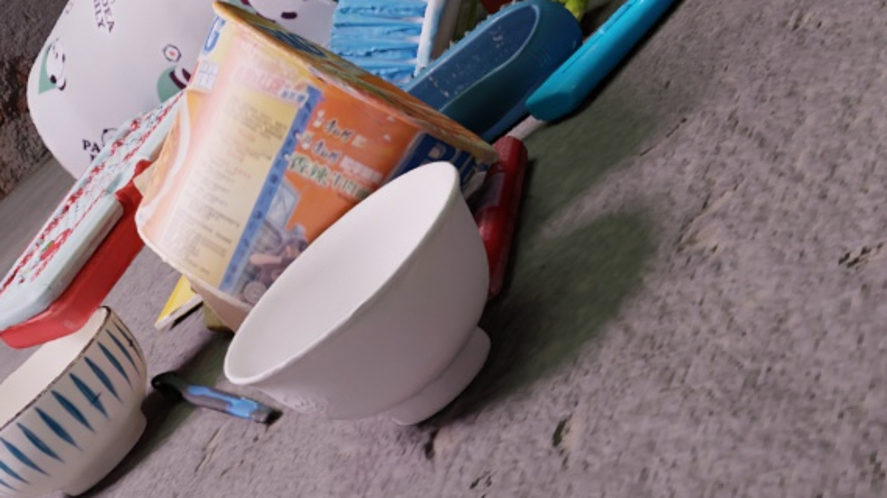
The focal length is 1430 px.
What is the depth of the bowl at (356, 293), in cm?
56.0
